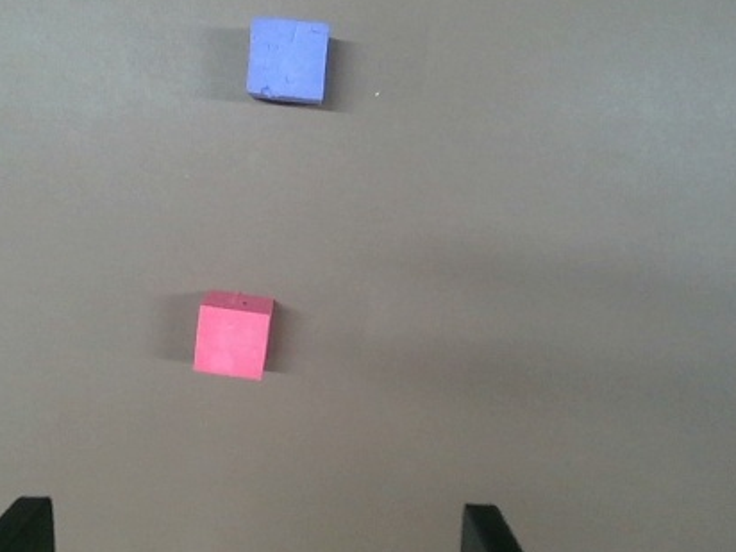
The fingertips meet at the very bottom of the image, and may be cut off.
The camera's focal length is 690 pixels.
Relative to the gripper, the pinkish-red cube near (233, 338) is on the left.
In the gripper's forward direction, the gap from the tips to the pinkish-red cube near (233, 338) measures 0.428 m.
